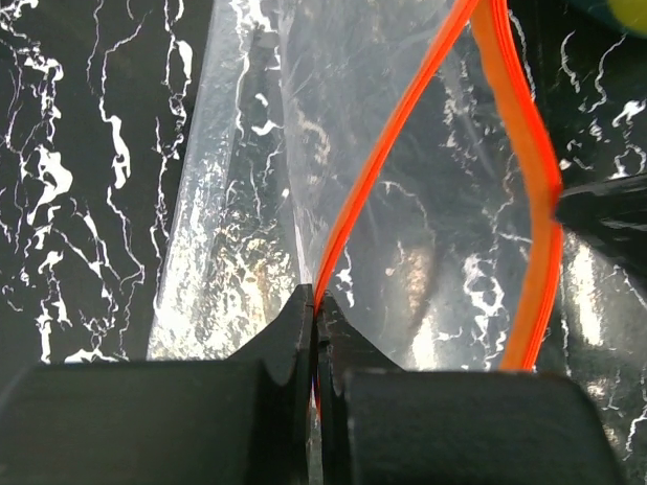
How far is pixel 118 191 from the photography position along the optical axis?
295mm

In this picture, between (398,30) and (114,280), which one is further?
(114,280)

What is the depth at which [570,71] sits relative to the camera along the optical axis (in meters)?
0.272

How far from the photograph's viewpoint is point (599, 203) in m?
0.129

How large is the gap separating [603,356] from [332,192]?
21.3cm

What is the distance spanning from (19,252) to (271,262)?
0.191m

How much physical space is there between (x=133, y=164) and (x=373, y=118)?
17.4cm

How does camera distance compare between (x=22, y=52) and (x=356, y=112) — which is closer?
(x=356, y=112)

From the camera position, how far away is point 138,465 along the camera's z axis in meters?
0.030

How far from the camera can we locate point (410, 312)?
27.9cm

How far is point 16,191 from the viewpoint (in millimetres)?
300

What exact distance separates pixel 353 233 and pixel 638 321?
19.8 centimetres

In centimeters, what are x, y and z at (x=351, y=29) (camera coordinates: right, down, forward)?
(1.9, -14.5, 27.8)

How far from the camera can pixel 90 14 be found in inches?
11.67

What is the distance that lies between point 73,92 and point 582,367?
1.338 ft

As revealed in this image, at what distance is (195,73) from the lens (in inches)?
11.44

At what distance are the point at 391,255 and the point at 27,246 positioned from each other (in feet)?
0.877

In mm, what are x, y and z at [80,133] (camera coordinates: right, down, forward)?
(-179, -80, 297)

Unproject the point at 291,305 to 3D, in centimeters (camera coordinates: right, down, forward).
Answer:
(-1.0, 1.9, 12.4)

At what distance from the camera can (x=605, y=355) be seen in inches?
10.62

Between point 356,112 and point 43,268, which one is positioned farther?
point 43,268
